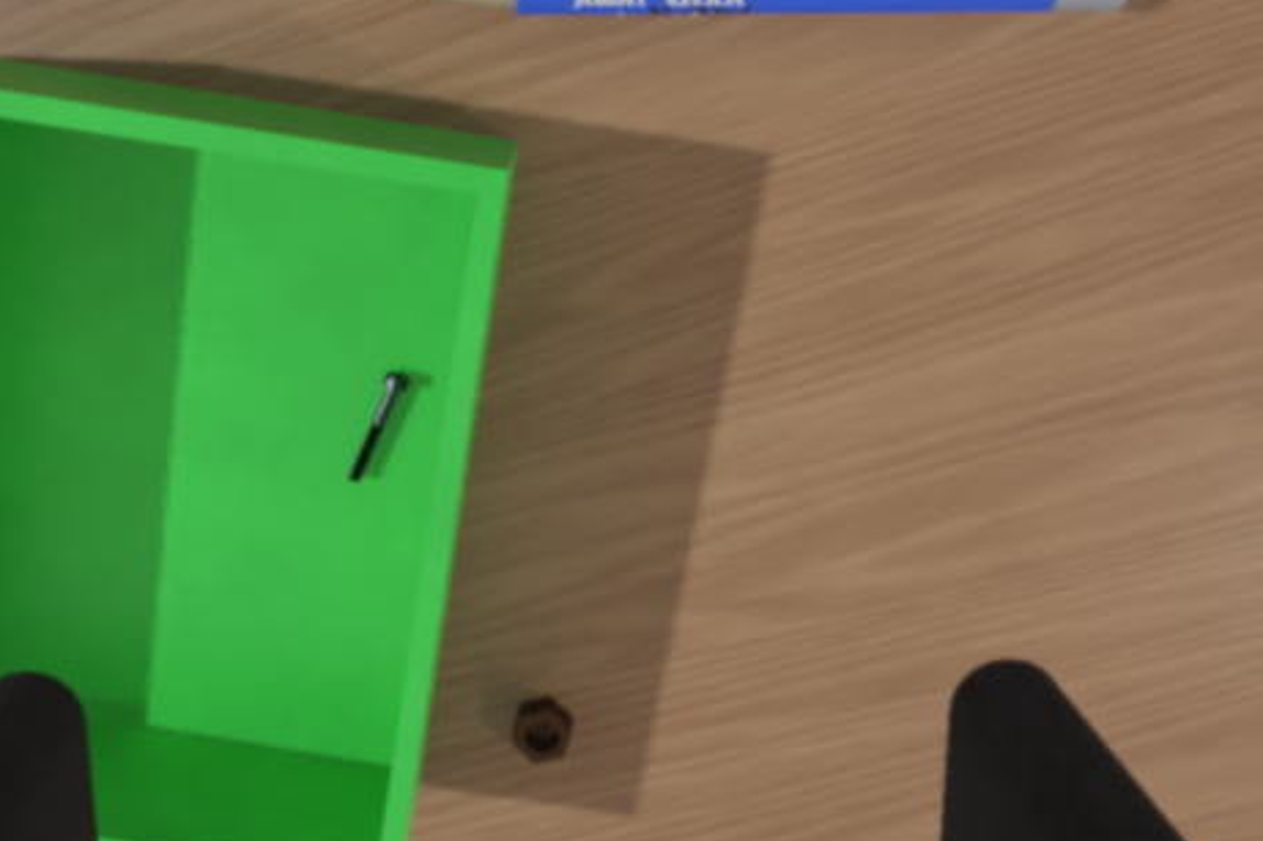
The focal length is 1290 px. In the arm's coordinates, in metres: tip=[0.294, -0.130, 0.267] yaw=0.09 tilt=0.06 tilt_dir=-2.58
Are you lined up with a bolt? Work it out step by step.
Bolt: at (379, 420)
Spot straight below the gripper: (558, 221)
Gap right in the image ≈ -0.039 m
Gap up in the image ≈ -0.044 m
Image right, in the arm's axes = (cos(yaw), sin(yaw)) = (cos(0.09), sin(0.09)) = (0.996, 0.090)
Image up, in the arm's axes = (-sin(yaw), cos(yaw)) = (-0.090, 0.996)
Move = gap right * image right + gap up * image up = -0.039 * (0.996, 0.090) + (-0.044) * (-0.090, 0.996) = (-0.035, -0.047) m
Target = tip + move = (0.294, -0.130) + (-0.035, -0.047) = (0.259, -0.177) m
Distance to move = sqrt((-0.035)^2 + (-0.047)^2) = 0.059 m
Lined up (within 0.02 m)? 0.059 >= 0.02, so no
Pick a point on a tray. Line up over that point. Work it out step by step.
Tray: at (168, 447)
Spot straight below the gripper: (558, 221)
Gap right in the image ≈ -0.089 m
Gap up in the image ≈ -0.052 m
Image right, in the arm's axes = (cos(yaw), sin(yaw)) = (cos(0.09), sin(0.09)) = (0.996, 0.090)
Image up, in the arm's axes = (-sin(yaw), cos(yaw)) = (-0.090, 0.996)
Move = gap right * image right + gap up * image up = -0.089 * (0.996, 0.090) + (-0.052) * (-0.090, 0.996) = (-0.084, -0.060) m
Target = tip + move = (0.294, -0.130) + (-0.084, -0.060) = (0.210, -0.190) m
Distance to move = sqrt((-0.084)^2 + (-0.060)^2) = 0.103 m
Already lined up (within 0.02 m)? 0.103 >= 0.02, so no
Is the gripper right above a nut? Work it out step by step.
Nut: at (535, 743)
Spot straight below the gripper: (558, 221)
Gap right in the image ≈ -0.005 m
Gap up in the image ≈ -0.126 m
Image right, in the arm's axes = (cos(yaw), sin(yaw)) = (cos(0.09), sin(0.09)) = (0.996, 0.090)
Image up, in the arm's axes = (-sin(yaw), cos(yaw)) = (-0.090, 0.996)
Move = gap right * image right + gap up * image up = -0.005 * (0.996, 0.090) + (-0.126) * (-0.090, 0.996) = (0.006, -0.126) m
Target = tip + move = (0.294, -0.130) + (0.006, -0.126) = (0.300, -0.256) m
Distance to move = sqrt(0.006^2 + (-0.126)^2) = 0.126 m
Lined up (within 0.02 m)? 0.126 >= 0.02, so no
